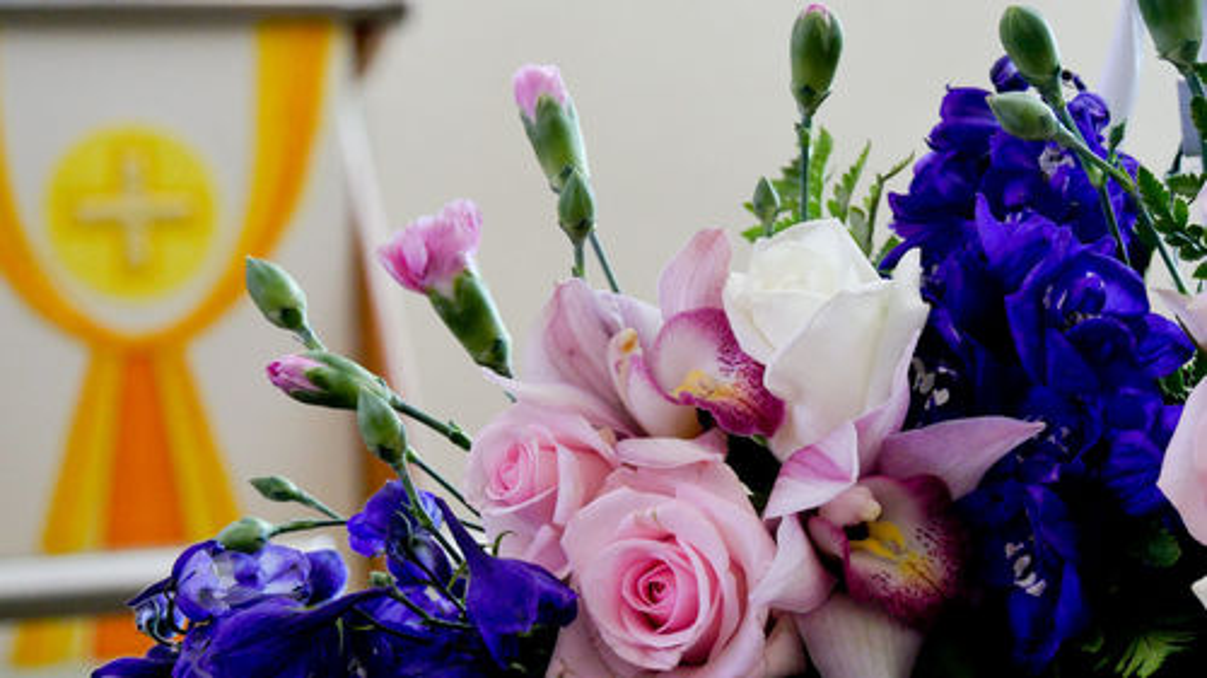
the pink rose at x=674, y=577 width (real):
6.0 centimeters.
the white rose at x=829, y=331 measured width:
5.8 centimeters.
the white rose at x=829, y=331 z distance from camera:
57.2 centimeters.
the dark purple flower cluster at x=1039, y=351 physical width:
6.7 centimeters.
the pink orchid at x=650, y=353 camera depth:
59.9 centimeters.
